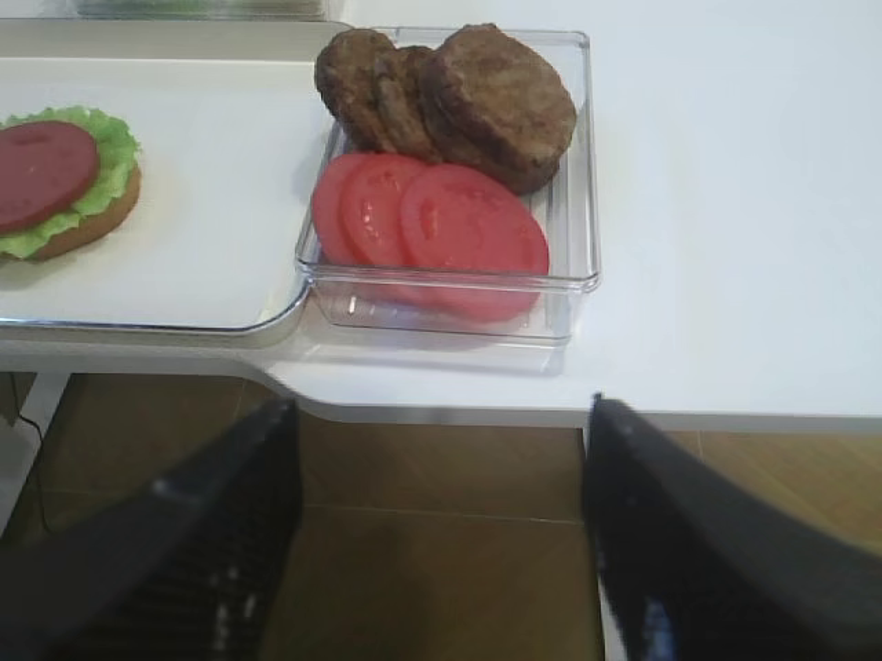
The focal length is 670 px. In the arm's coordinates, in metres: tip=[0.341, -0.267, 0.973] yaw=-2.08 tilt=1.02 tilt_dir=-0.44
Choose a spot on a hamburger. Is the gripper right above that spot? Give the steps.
Hamburger: at (54, 186)
Spot straight below the gripper: (486, 630)
Offset right in the image ≈ -0.208 m
Offset up in the image ≈ 0.203 m
Image right, in the arm's axes = (cos(yaw), sin(yaw)) = (cos(-2.08), sin(-2.08)) = (-0.487, -0.873)
Image up, in the arm's axes = (-sin(yaw), cos(yaw)) = (0.873, -0.487)
Move = offset right * image right + offset up * image up = -0.208 * (-0.487, -0.873) + 0.203 * (0.873, -0.487) = (0.279, 0.083) m
Goal = tip + move = (0.341, -0.267) + (0.279, 0.083) = (0.620, -0.184) m
Length of the move = sqrt(0.279^2 + 0.083^2) = 0.291 m
Lined up (within 0.02 m)? 0.291 >= 0.02, so no
